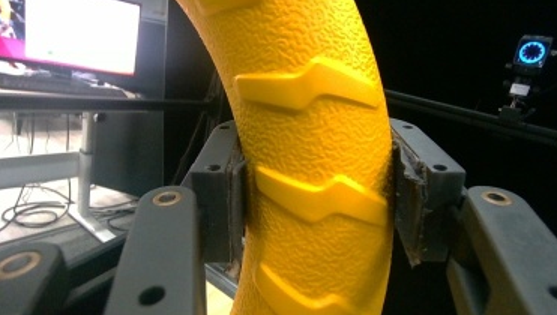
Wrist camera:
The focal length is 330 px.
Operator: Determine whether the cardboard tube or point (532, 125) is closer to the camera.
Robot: I can't see the cardboard tube here.
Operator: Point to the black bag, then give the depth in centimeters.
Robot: This image doesn't seem to have a black bag in it.
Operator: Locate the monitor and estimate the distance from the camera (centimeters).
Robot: (53, 27), 145cm
